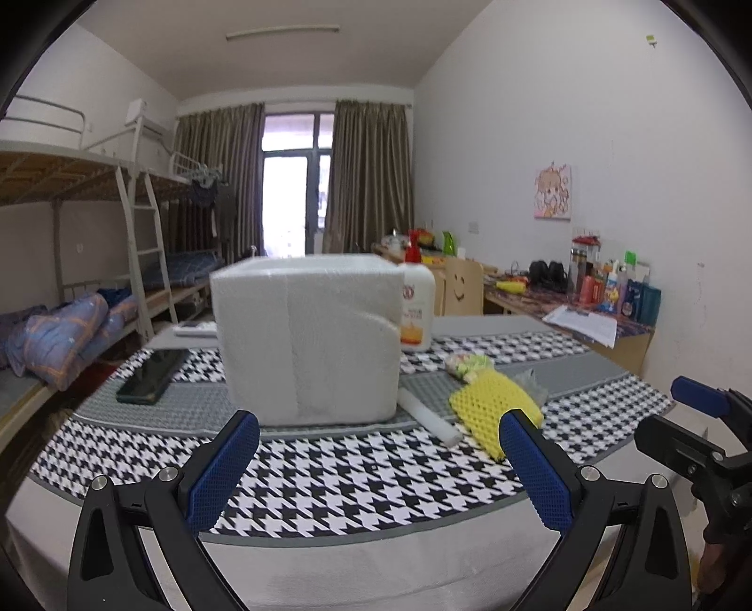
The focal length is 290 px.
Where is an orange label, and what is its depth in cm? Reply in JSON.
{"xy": [416, 308], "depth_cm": 46.3}
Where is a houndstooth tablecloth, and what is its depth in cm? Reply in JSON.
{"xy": [329, 475], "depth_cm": 23.1}
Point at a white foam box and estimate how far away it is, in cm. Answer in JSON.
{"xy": [308, 339], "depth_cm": 25.8}
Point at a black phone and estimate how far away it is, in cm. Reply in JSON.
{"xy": [153, 376], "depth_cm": 32.8}
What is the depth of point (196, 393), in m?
0.329
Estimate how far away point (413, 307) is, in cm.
46.3
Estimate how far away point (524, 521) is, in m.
0.173
